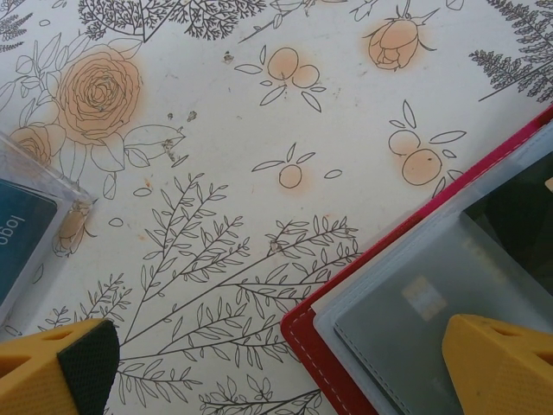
Getting the TCP in line with the pocketed card seen at (423,298) takes 4.2 cm to the right and 0.5 cm up.
The estimated depth of the pocketed card seen at (423,298) from the camera is 9.9 cm.
